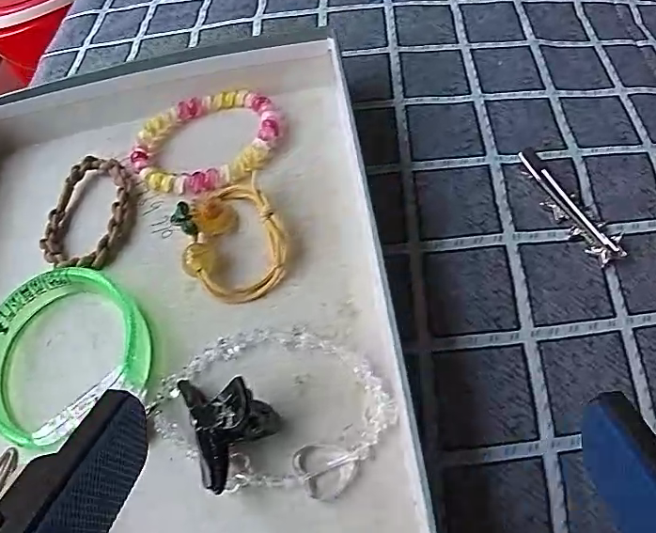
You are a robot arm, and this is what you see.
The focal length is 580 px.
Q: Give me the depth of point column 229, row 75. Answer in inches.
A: 10.8 inches
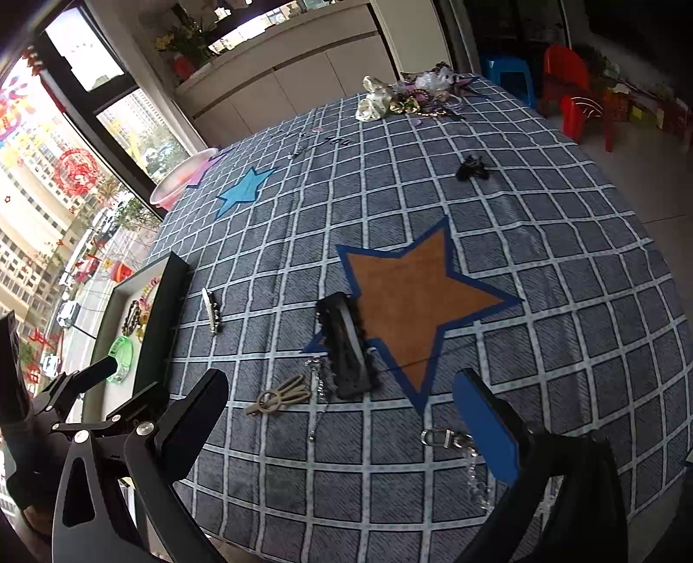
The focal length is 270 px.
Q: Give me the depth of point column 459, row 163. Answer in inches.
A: 9.8 inches
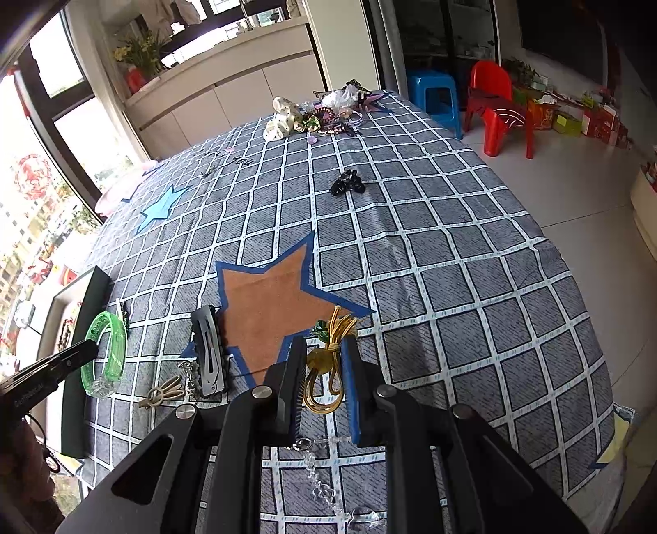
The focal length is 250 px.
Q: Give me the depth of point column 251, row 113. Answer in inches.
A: 45.8 inches
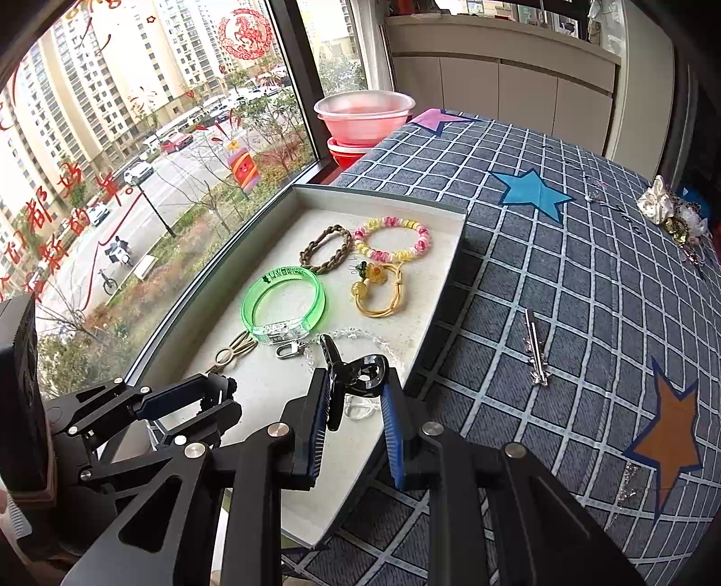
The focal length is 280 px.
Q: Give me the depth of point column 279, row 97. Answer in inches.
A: 33.8 inches
